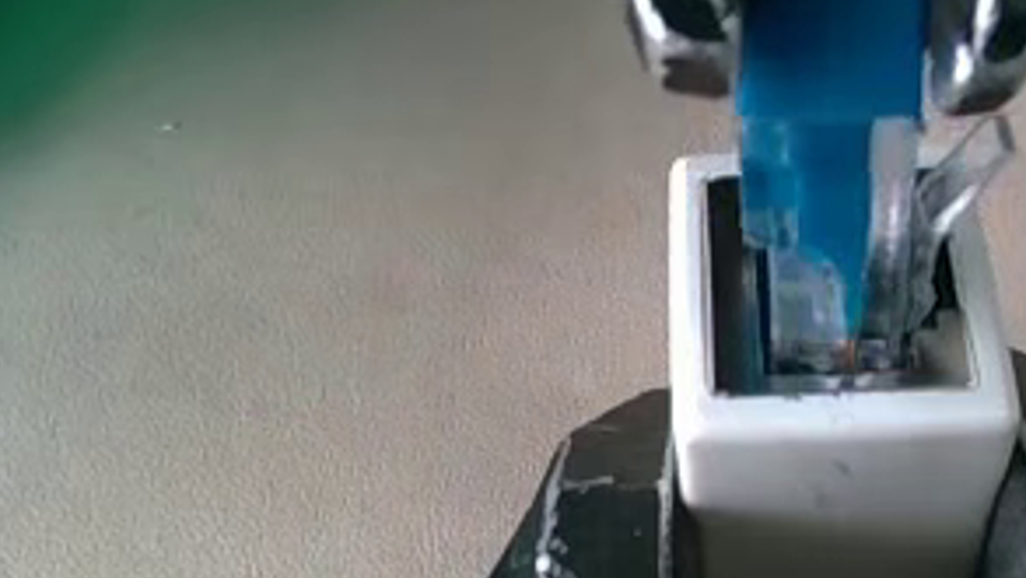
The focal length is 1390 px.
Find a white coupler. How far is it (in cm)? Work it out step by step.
Location: (845, 516)
Opposite edges: (674, 436), (1017, 436)
Span in pixels = 1017 - 674 = 343 px
True span: about 1.8 cm
Depth = focal length * true span / span in pixels = 1390 * 1.8 / 343 = 7.3 cm
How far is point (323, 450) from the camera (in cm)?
10.8
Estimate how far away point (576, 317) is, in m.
0.114
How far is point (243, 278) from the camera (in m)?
0.120
